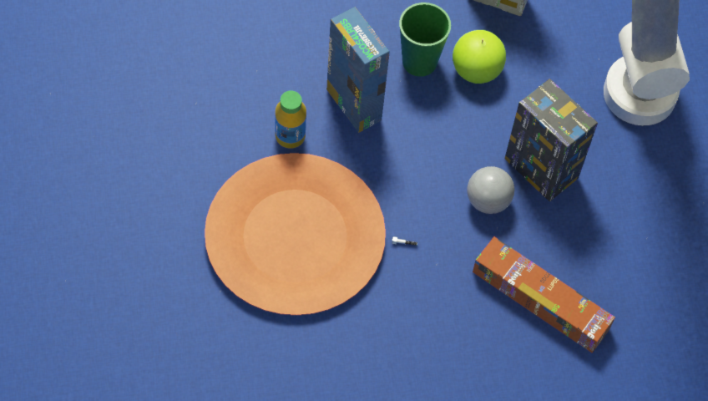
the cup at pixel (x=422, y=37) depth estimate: 7.9ft.
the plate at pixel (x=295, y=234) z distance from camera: 7.4ft.
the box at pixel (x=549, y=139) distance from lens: 7.2ft.
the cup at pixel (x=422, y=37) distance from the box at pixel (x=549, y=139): 1.0ft.
